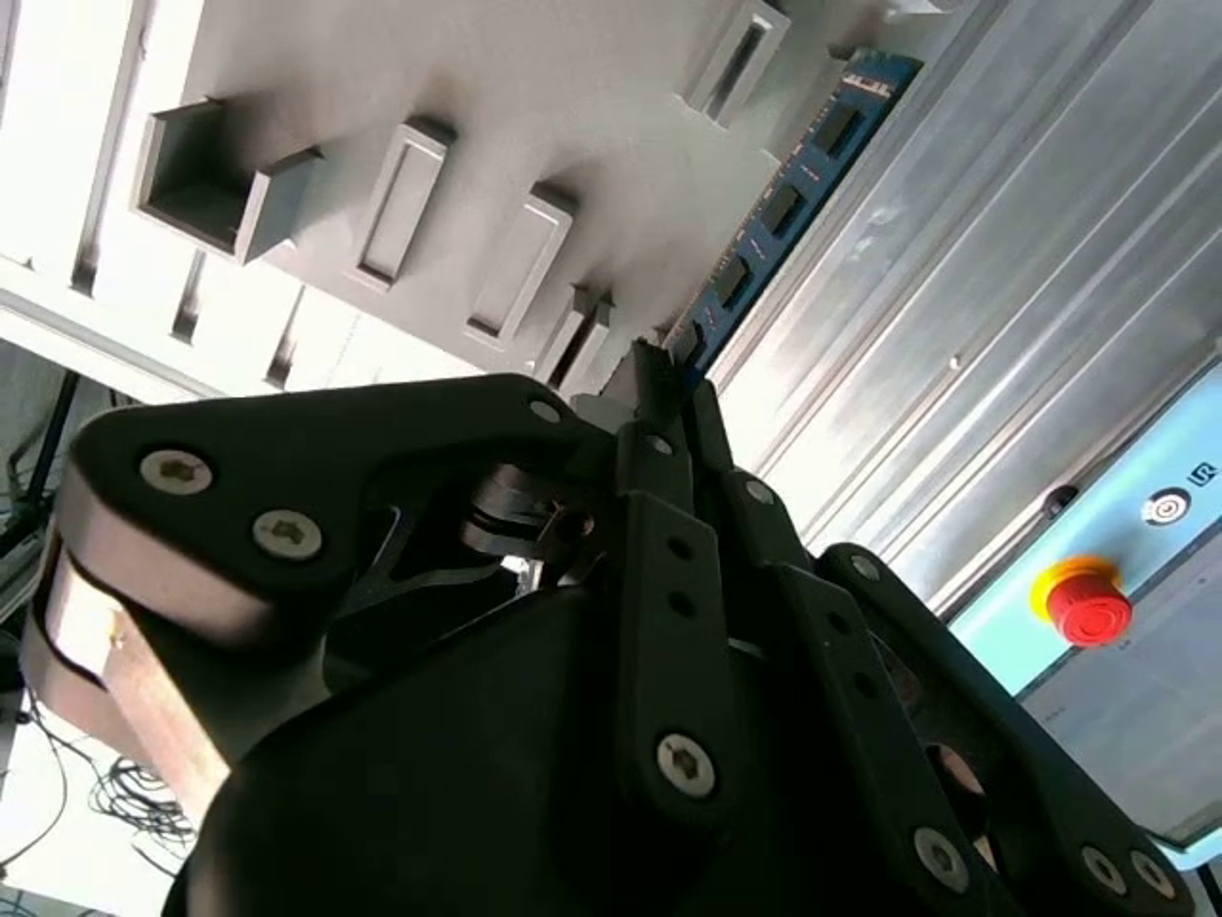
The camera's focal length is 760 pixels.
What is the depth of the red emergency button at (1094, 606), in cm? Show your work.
True span ≈ 2.7 cm
Opposite edges: (1056, 626), (1121, 594)
Span in the image = √((1121 - 1056)² + (626 - 594)²) = 72 px
Depth = focal length · true span / span in the image = 760 · 2.7 / 72 = 28.5 cm
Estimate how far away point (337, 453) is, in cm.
8.8
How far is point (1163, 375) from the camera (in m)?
0.305
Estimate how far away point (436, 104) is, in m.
0.252
